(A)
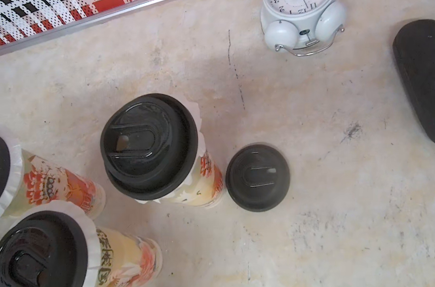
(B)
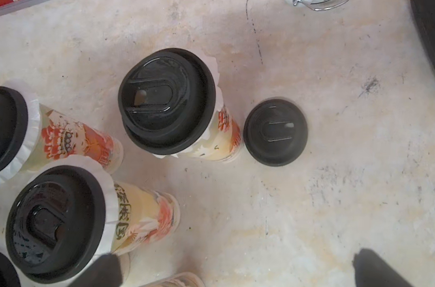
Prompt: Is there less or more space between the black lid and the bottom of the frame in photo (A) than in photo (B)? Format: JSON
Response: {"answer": "less"}

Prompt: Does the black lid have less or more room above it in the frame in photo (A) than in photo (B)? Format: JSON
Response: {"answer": "more"}

